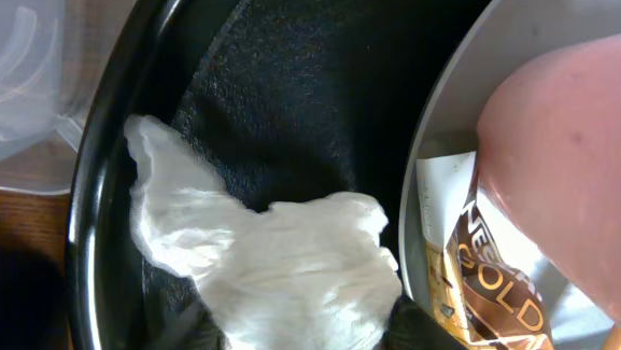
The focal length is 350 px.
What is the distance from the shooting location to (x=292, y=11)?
0.346ft

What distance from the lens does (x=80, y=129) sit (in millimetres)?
107

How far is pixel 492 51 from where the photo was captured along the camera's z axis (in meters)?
0.111

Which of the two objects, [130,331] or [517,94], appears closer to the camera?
[517,94]

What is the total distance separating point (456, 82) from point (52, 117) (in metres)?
0.126

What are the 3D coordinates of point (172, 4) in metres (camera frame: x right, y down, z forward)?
(-0.035, -0.043, 0.088)

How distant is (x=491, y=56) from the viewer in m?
0.111

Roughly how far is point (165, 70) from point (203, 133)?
0.91 inches

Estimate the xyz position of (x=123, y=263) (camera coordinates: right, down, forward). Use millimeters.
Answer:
(-63, 30, 116)

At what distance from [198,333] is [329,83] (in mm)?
81

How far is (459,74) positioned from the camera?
0.110m

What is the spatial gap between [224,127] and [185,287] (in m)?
0.062

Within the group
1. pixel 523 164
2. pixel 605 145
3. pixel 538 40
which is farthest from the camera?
pixel 538 40

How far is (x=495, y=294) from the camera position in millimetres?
103

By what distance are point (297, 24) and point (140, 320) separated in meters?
0.118

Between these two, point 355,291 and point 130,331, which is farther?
point 130,331

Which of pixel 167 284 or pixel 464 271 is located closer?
pixel 464 271

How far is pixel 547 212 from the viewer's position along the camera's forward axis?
0.259 feet

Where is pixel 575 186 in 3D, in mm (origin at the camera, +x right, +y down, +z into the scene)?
(53, 2, 70)

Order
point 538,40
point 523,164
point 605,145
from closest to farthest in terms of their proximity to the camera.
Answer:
point 605,145 → point 523,164 → point 538,40

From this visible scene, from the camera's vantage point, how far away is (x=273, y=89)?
112 mm

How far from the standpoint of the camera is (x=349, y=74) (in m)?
0.113

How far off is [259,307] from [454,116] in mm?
83
